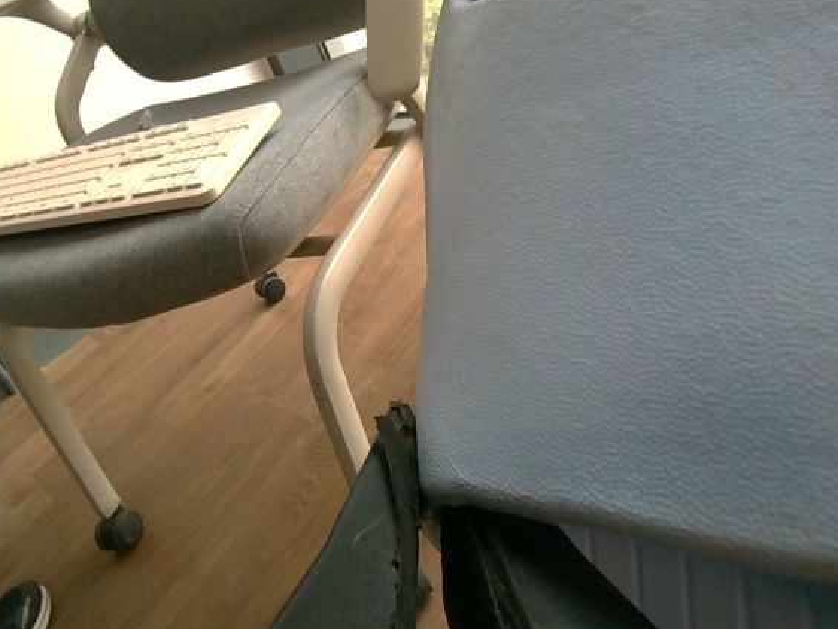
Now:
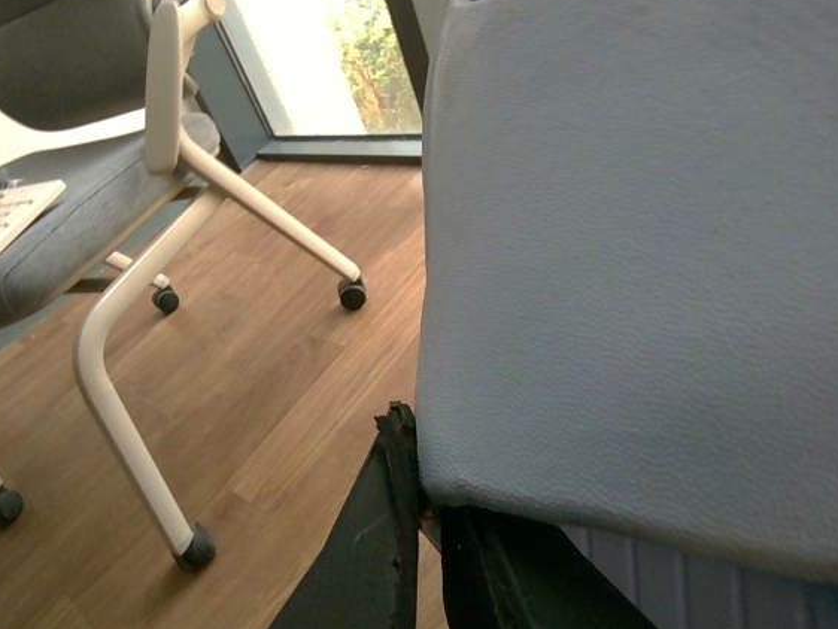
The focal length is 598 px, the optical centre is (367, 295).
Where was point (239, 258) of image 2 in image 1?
hidden
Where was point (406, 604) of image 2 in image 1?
on the gripper
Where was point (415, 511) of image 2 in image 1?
on the gripper
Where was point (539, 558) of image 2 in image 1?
on the gripper
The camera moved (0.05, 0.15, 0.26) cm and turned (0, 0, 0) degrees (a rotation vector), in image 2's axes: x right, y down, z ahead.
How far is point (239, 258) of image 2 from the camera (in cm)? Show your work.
In image 1: hidden, so can't triangulate
Estimated depth ~ 146.9 cm
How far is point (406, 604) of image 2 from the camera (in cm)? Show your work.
In image 1: it moves with the camera, so can't triangulate
Estimated depth ~ 6.1 cm
